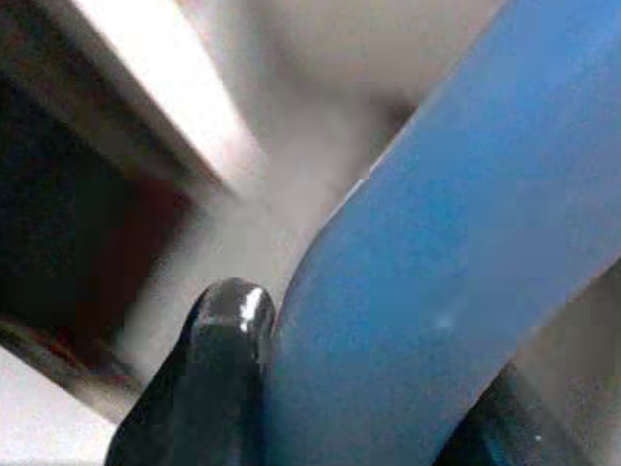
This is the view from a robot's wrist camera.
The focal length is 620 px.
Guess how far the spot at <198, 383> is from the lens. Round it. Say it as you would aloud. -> Six centimetres
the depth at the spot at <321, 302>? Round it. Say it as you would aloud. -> Six centimetres
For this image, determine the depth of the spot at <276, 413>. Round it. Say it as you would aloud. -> Seven centimetres
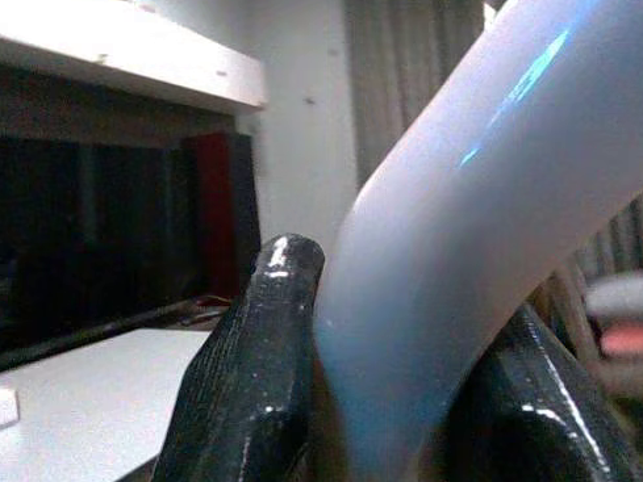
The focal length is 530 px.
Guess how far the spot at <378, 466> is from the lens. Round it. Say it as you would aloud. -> Seven centimetres
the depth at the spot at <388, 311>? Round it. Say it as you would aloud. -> Six centimetres
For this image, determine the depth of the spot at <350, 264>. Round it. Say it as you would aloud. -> Six centimetres
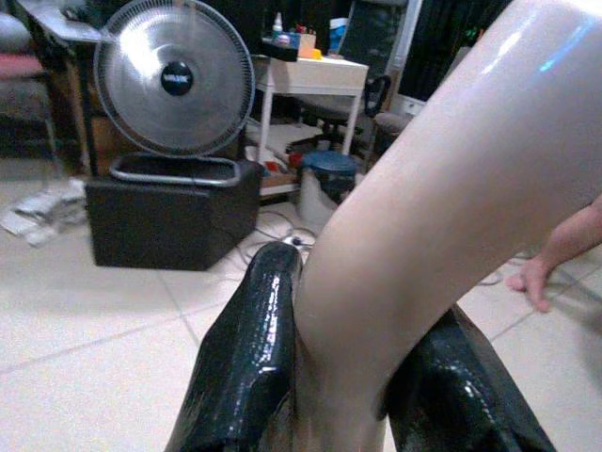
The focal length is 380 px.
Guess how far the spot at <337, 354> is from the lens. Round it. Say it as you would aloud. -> Six centimetres
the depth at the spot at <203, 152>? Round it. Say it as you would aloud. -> One hundred nine centimetres
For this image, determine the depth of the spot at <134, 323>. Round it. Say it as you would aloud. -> Ninety-nine centimetres
